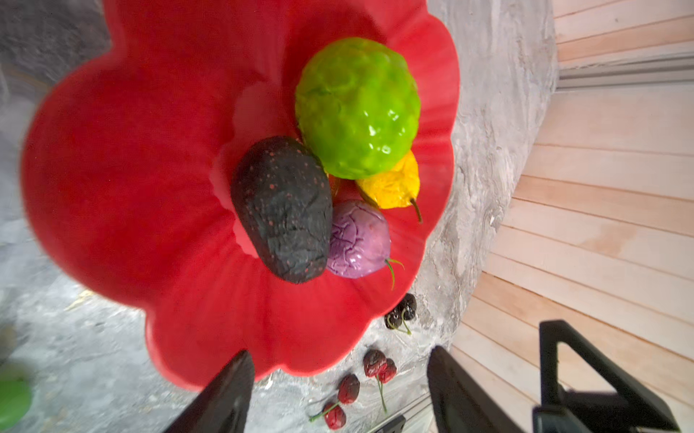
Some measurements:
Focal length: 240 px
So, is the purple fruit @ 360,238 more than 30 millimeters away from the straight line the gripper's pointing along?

no

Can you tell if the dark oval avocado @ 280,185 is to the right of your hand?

no

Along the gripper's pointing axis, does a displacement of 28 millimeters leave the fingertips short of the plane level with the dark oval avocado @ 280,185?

yes

